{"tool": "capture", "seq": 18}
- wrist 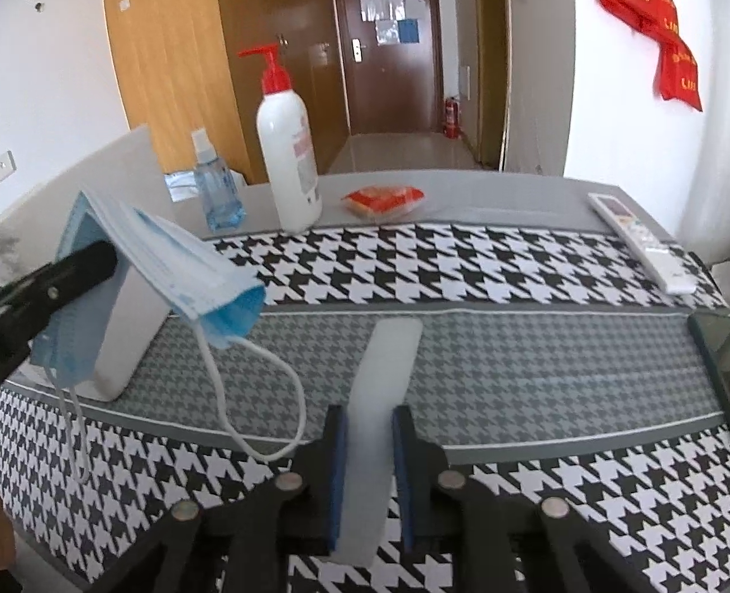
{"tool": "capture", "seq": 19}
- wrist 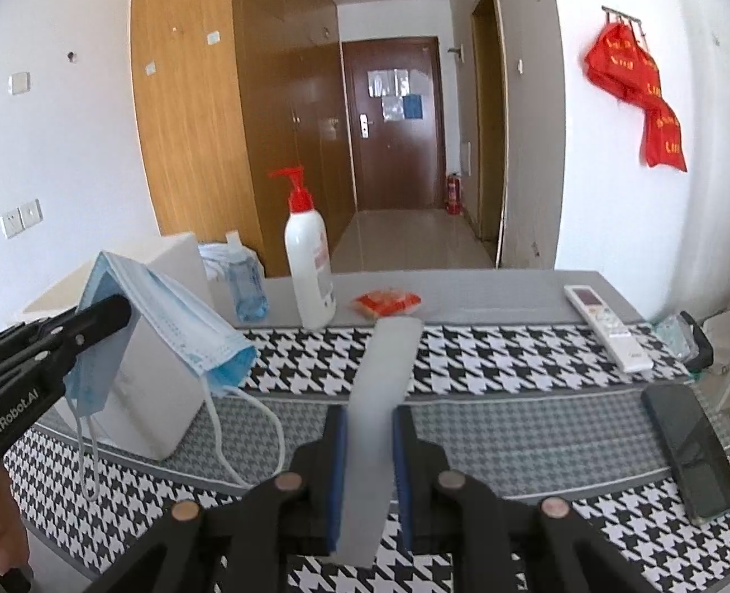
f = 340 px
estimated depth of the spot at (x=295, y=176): 365 millimetres
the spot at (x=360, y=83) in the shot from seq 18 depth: 3152 millimetres
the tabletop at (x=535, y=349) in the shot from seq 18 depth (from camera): 207 millimetres
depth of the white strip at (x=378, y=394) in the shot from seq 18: 130 millimetres
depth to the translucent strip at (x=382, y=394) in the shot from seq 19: 129 millimetres
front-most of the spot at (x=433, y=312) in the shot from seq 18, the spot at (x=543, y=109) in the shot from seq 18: the spot at (x=433, y=312) in the shot from seq 18
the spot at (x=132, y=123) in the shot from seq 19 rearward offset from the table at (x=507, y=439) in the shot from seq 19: 953 millimetres
